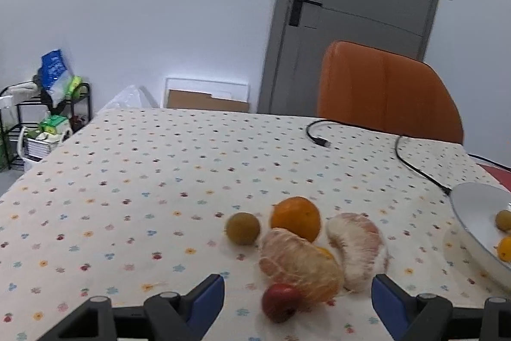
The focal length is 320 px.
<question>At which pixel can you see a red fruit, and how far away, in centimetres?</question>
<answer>(x=280, y=302), 18 cm</answer>
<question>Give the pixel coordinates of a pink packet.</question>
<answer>can't see any pink packet</answer>
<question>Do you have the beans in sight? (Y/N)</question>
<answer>N</answer>
